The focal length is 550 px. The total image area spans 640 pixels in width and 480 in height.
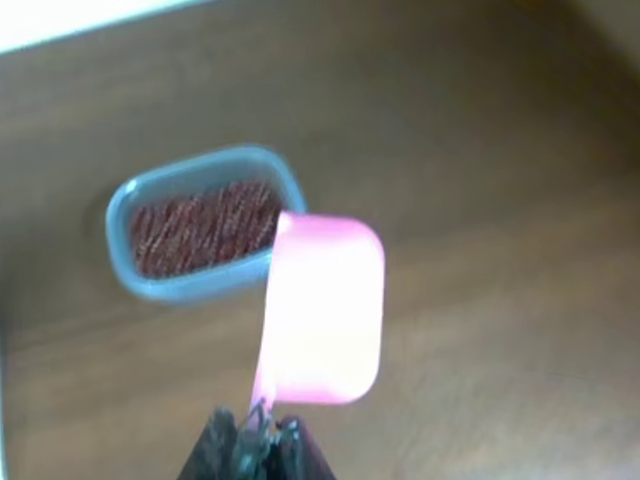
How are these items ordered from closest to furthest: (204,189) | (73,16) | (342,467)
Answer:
(342,467), (204,189), (73,16)

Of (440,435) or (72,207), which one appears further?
(72,207)

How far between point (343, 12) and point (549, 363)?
0.468m

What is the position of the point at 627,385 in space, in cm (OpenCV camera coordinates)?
(24.6, 11.8, 46.6)

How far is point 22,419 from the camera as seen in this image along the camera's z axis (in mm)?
436

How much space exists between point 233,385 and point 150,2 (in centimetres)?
49.5

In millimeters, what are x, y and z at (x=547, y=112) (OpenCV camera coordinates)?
(240, -135, 610)

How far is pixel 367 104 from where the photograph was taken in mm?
613

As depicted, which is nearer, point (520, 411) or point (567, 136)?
point (520, 411)

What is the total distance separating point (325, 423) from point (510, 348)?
0.168 m

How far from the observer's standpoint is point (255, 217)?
48.4 centimetres

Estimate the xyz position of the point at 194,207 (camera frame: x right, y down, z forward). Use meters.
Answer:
(-0.114, -0.029, 0.491)

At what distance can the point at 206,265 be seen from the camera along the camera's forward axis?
46.4 centimetres

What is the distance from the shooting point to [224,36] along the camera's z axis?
0.665 m

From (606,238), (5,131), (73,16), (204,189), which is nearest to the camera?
(204,189)

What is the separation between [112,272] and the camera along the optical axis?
50.5 cm

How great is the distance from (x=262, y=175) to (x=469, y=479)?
0.979ft

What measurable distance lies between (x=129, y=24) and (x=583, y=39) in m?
0.545

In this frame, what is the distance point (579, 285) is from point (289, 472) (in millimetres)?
497

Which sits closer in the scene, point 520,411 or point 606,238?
point 520,411

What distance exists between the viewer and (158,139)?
0.584 m

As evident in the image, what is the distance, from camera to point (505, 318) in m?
0.493

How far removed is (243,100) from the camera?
614mm
